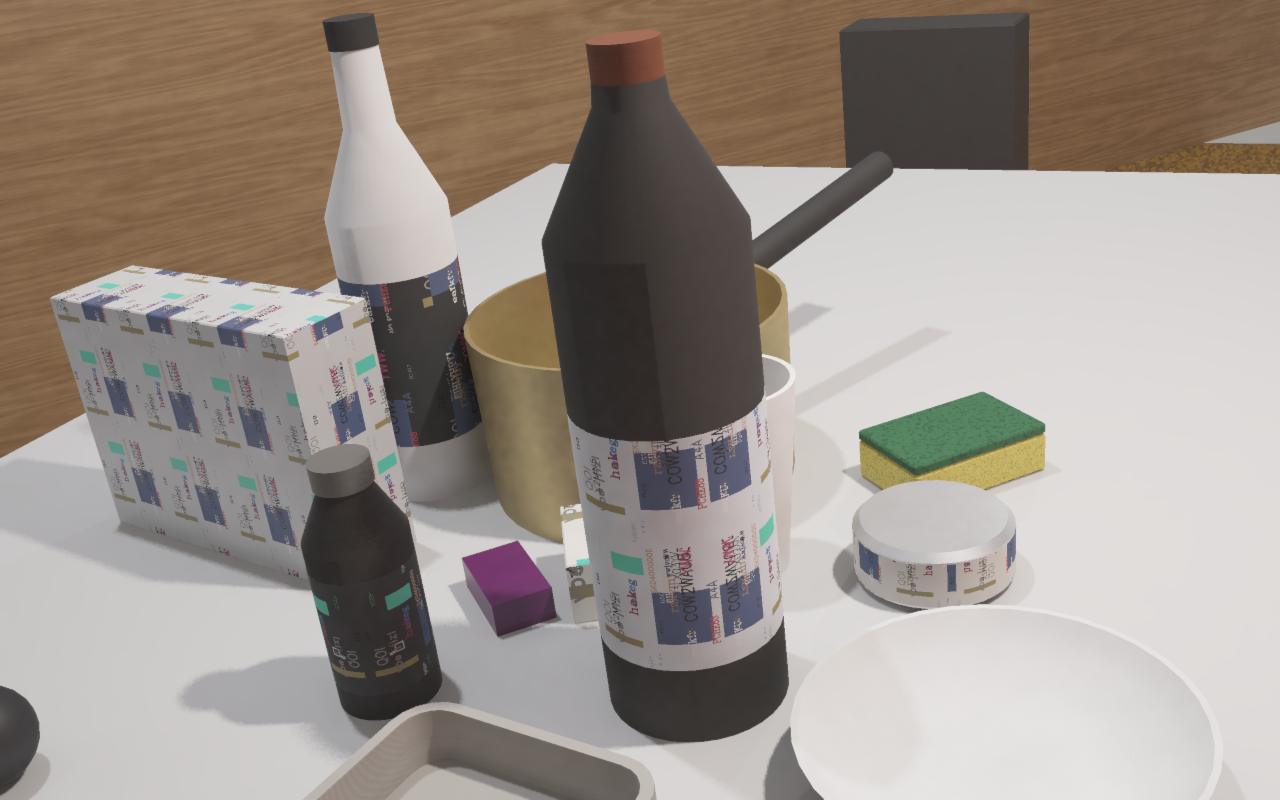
distance between the block at (x=509, y=588) and the point at (x=544, y=298) = 250 mm.
the bottle at (x=367, y=589) distance from viewpoint = 619 mm.
the point at (x=37, y=320) observed depth = 3142 mm.
the sponge at (x=955, y=444) z distance from camera = 776 mm.
depth reading for the block at (x=509, y=588) = 710 mm.
the point at (x=258, y=459) distance from lens = 757 mm.
distance camera to the point at (x=185, y=409) = 779 mm.
